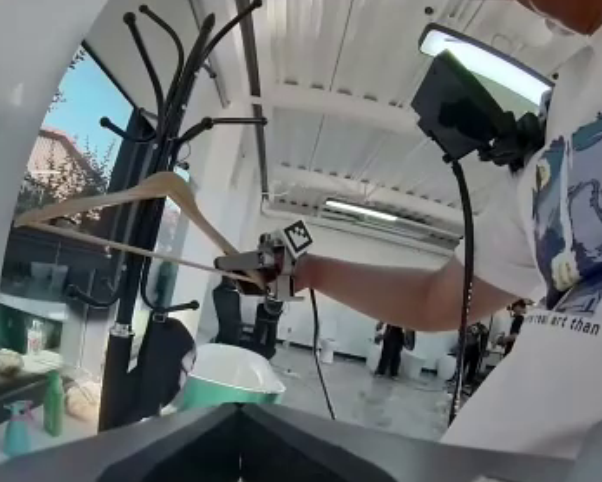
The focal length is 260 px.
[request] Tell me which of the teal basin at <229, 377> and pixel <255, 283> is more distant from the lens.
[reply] The teal basin at <229, 377>.
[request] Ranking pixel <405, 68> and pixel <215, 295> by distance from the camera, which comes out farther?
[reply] Pixel <215, 295>.
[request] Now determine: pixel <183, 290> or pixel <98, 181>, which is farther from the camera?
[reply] Pixel <183, 290>.
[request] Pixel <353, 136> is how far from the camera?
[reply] 276 centimetres.
